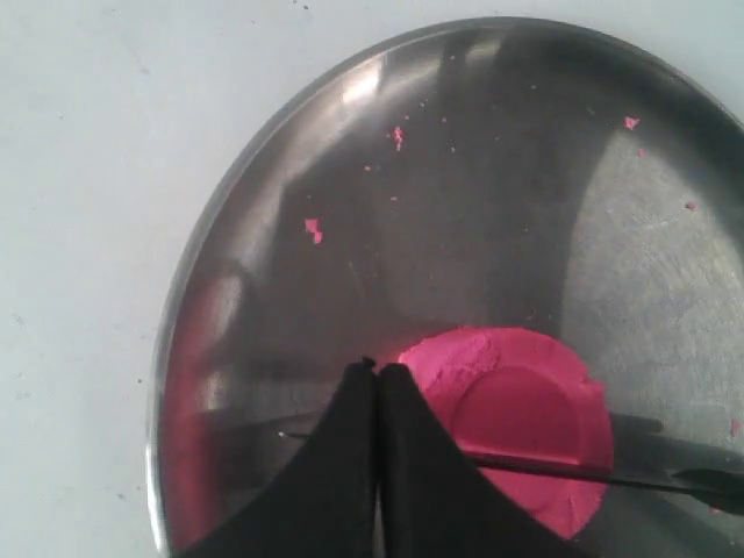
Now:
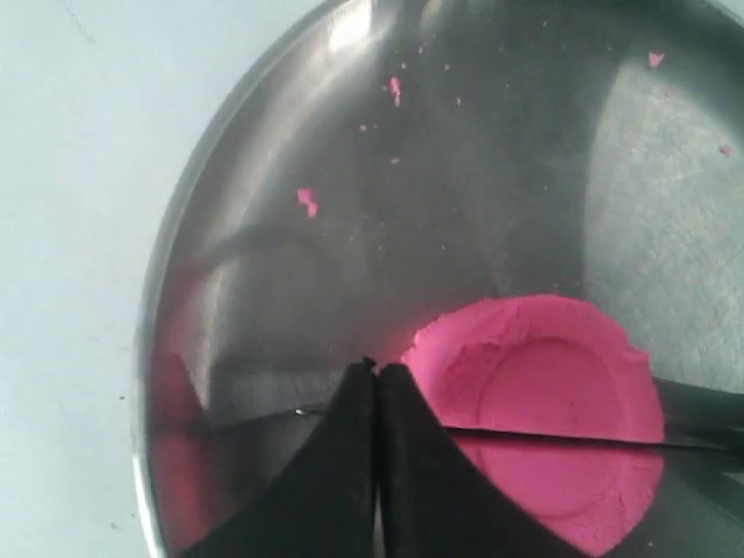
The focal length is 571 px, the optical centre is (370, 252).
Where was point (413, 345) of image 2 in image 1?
hidden
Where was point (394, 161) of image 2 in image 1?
[393, 198]
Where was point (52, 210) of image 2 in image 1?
[94, 225]
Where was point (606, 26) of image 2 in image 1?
[588, 91]
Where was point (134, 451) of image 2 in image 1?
[147, 441]
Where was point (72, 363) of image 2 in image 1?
[101, 358]
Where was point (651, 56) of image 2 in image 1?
[627, 120]
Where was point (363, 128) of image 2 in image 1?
[367, 168]
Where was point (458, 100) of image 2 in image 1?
[452, 149]
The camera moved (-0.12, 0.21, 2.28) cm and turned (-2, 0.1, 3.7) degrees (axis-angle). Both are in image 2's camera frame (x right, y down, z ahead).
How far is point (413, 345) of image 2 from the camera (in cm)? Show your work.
Same point in image 1: hidden, so can't triangulate
Depth by eye: about 16.7 cm
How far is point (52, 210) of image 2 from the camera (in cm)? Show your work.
Same point in image 1: (94, 225)
Lens distortion: small
With the camera's turn undone = (94, 225) rotated by (2, -0.1, -3.7) degrees = (90, 223)
Parallax in x = 90 - 52 = 38 px
Pixels from centre = 90 - 370 = -280 px
Depth = (focal length * move right - pixels from centre * move ahead) / parallax = (571 * (-0.12) - (-280) * 2.28) / 38 = (-68.52 - (-638.4)) / 38 = 569.88 / 38 = 15.0 cm
